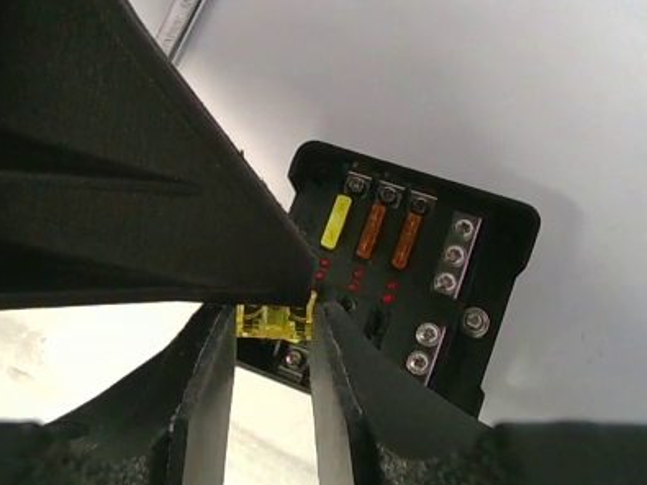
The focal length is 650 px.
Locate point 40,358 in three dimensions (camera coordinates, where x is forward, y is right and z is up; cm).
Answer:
(27.1, -12.3, -5.0)

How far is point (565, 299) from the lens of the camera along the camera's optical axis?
0.243 metres

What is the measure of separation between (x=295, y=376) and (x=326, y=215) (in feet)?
0.194

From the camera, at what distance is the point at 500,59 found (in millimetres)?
262

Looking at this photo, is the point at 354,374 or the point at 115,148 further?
the point at 115,148

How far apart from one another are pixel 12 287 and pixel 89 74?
0.041 meters

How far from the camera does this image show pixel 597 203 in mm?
247

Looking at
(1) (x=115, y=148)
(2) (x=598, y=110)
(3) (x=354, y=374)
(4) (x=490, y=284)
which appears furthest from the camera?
(2) (x=598, y=110)

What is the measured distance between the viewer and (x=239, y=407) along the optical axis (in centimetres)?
25.4

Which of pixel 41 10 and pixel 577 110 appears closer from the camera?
pixel 41 10

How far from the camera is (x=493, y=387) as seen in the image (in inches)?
9.53

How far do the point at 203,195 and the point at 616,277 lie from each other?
175 mm

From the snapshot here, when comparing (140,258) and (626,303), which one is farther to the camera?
(626,303)

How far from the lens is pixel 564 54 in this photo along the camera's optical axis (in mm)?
258

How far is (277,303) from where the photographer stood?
0.470 feet

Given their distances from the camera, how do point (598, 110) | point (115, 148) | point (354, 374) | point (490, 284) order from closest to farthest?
point (354, 374) → point (115, 148) → point (490, 284) → point (598, 110)

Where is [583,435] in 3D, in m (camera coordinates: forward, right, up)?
(0.035, 0.014, -0.010)

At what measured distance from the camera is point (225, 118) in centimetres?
27.6

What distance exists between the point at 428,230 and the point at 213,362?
5.52 inches

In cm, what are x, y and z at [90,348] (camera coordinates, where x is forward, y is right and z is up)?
(26.8, -9.9, -4.5)

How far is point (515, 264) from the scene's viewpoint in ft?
0.736

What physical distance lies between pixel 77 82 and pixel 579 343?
0.198m

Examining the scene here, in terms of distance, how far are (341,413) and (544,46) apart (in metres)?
0.220
